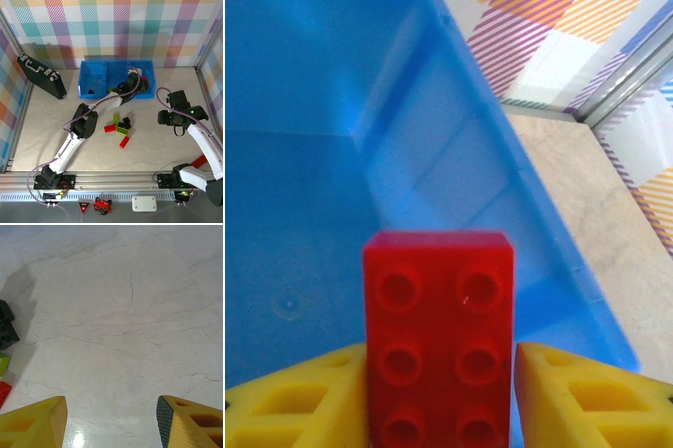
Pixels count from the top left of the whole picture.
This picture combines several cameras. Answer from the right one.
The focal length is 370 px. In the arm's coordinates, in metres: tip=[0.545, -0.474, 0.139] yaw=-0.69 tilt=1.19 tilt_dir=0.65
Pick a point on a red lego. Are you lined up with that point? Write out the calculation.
Red lego: pixel (438, 327)
Where the gripper would land if lowered vertically: (446, 363)
Offset right in the picture ≈ -0.014 m
Offset up in the picture ≈ -0.001 m
Picture right, in the arm's axes = (cos(yaw), sin(yaw)) = (cos(-0.69), sin(-0.69)) = (0.771, -0.637)
Picture up, in the arm's axes = (-sin(yaw), cos(yaw)) = (0.637, 0.771)
Move = offset right * picture right + offset up * picture up = -0.014 * (0.771, -0.637) + (-0.001) * (0.637, 0.771) = (-0.011, 0.008) m
Goal = tip + move = (0.545, -0.474) + (-0.011, 0.008) = (0.534, -0.466) m
Distance to move = sqrt((-0.011)^2 + 0.008^2) = 0.014 m
Lined up (within 0.02 m)? 0.014 < 0.02, so yes
